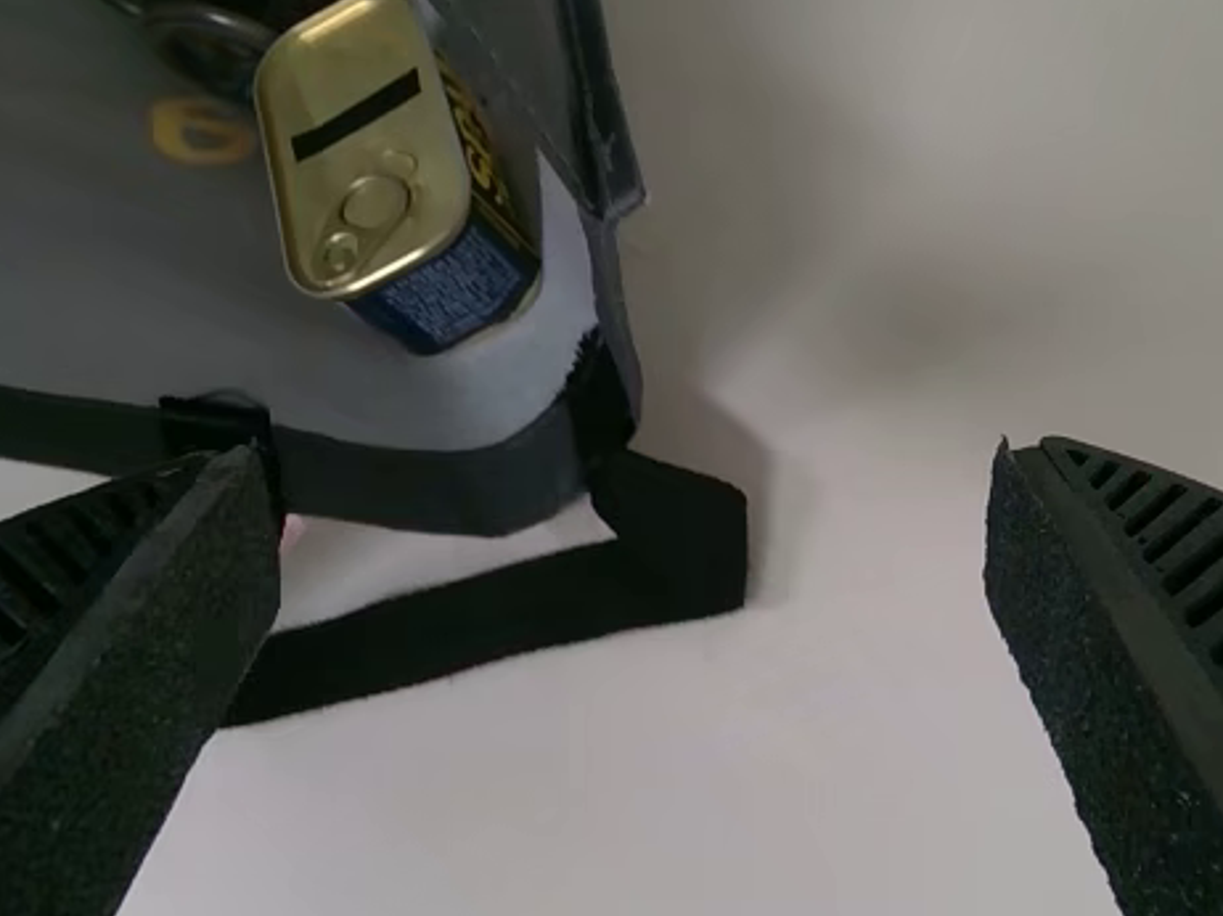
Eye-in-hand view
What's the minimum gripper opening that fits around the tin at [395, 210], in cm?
roughly 6.2cm

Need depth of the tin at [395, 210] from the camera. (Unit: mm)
roughly 273mm

